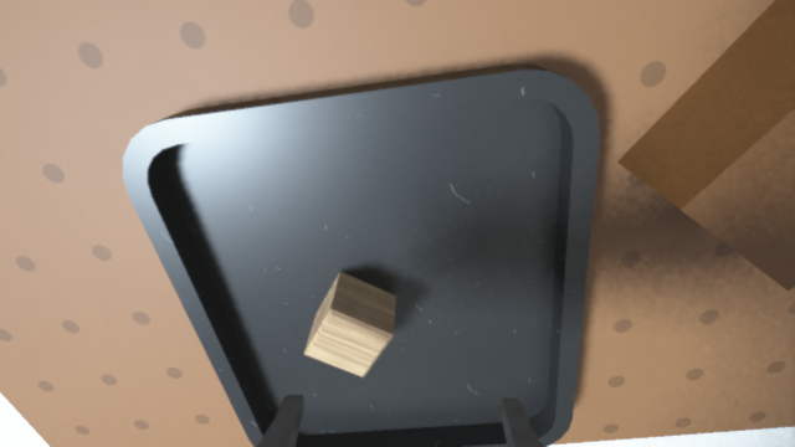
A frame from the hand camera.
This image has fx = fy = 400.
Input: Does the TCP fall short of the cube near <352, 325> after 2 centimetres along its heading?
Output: Yes
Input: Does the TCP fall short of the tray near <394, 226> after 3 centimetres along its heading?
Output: Yes
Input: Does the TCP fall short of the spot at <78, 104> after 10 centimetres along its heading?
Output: No
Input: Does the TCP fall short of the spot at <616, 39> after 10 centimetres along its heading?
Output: No
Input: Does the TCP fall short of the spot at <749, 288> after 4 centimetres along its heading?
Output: Yes
